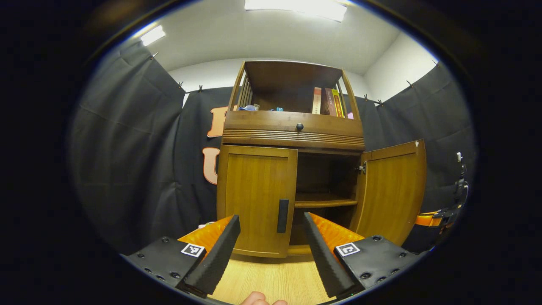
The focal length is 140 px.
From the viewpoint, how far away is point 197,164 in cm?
109.3

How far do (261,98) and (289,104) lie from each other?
0.236 meters

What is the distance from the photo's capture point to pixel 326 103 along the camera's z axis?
27.73 inches

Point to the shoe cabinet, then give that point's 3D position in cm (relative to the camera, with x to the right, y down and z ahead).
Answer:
(292, 131), at (8.3, -9.9, 50.3)

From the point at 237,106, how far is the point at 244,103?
0.138 meters

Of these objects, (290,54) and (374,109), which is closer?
(374,109)

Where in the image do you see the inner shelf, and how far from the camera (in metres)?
(325, 202), 0.498 metres

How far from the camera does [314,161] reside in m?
0.888

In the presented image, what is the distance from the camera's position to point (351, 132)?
48.8 cm

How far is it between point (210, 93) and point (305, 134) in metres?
1.266

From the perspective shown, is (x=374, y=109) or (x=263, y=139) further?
(x=374, y=109)

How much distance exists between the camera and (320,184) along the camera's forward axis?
2.806 feet

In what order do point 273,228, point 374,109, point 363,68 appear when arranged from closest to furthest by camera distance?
point 273,228, point 374,109, point 363,68

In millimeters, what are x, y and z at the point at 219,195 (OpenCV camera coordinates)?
(-195, 180, 469)

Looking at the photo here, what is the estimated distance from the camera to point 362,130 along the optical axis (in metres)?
0.487

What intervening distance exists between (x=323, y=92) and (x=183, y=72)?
2.602 m

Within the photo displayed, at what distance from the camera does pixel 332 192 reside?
2.503 ft

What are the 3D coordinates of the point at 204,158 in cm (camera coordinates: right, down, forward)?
(-57.1, 4.2, 107.8)

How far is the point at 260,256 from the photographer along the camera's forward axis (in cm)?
42.7

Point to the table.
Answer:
(275, 279)
